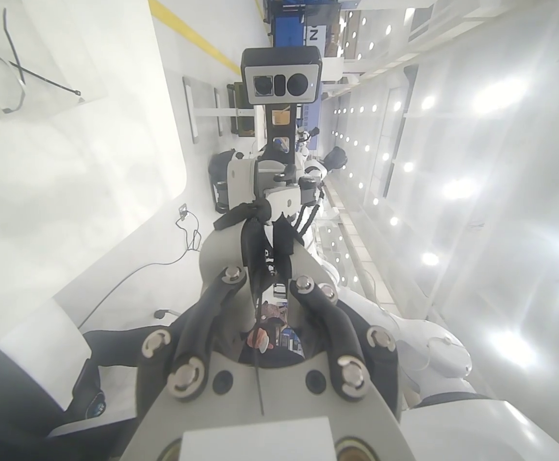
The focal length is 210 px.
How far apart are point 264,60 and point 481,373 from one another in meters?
5.560

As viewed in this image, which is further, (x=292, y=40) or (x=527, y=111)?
(x=292, y=40)

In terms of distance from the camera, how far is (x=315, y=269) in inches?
4.17

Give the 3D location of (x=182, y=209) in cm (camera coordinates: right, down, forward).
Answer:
(-81.2, -17.4, 178.2)

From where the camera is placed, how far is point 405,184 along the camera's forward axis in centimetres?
509.0

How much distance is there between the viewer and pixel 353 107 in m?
6.204

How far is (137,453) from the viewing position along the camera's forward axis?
0.046 meters

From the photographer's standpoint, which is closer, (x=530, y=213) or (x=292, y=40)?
(x=530, y=213)

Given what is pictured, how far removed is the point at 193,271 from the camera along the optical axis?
6.649ft

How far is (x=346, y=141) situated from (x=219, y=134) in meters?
4.992

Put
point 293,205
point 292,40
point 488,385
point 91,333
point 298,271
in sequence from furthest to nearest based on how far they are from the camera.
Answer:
point 292,40 → point 488,385 → point 91,333 → point 293,205 → point 298,271

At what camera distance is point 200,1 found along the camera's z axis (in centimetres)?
191.5

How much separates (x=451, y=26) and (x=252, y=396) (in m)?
6.030

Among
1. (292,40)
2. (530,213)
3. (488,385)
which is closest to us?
(530,213)

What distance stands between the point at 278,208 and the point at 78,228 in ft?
0.952

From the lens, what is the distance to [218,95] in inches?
94.84

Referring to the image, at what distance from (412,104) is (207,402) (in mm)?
6292

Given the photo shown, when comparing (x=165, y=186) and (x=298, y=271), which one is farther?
(x=165, y=186)

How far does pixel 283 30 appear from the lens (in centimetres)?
458.1

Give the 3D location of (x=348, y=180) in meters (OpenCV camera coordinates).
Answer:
(2.175, -1.578, 6.848)

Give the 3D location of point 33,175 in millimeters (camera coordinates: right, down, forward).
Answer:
(-258, -58, 222)

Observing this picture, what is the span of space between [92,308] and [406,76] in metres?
6.715

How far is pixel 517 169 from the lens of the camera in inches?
128.08
